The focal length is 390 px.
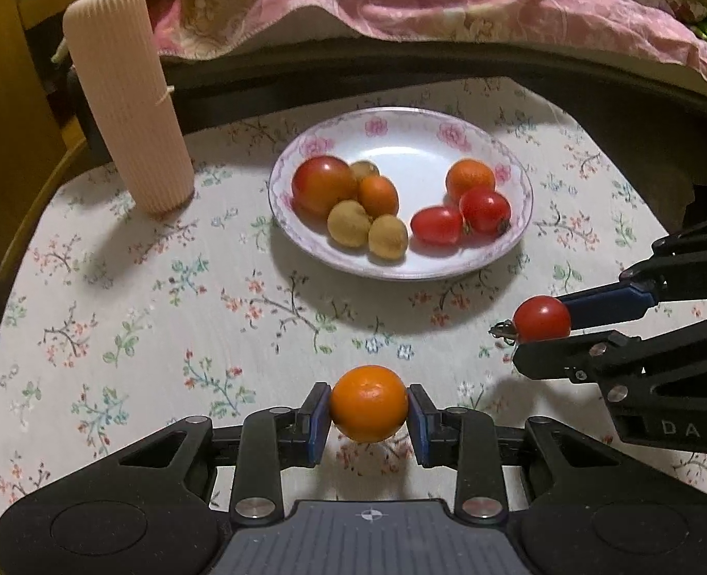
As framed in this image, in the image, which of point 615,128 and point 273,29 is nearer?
point 273,29

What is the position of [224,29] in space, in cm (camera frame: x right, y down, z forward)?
(-11.1, -21.9, 26.1)

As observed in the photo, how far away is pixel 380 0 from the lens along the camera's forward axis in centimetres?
26.5

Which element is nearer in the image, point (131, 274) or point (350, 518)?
point (350, 518)

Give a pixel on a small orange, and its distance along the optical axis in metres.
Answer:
(369, 404), 0.127 metres

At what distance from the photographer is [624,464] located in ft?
0.20

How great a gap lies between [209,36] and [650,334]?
1.341 ft

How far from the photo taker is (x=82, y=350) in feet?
0.69

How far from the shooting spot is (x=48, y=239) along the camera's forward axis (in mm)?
275

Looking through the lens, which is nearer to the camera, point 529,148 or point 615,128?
point 529,148

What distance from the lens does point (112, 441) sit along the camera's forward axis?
0.18 meters

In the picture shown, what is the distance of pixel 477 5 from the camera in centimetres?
25.9

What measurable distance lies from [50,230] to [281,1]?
0.29m

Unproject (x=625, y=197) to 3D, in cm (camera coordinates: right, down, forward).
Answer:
(24.7, -8.6, 28.2)

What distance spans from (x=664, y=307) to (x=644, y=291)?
13.6cm

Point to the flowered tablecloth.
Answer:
(114,317)

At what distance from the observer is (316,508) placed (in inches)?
2.36

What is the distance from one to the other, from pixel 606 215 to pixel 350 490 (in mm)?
285

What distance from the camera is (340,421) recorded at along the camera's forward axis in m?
0.13
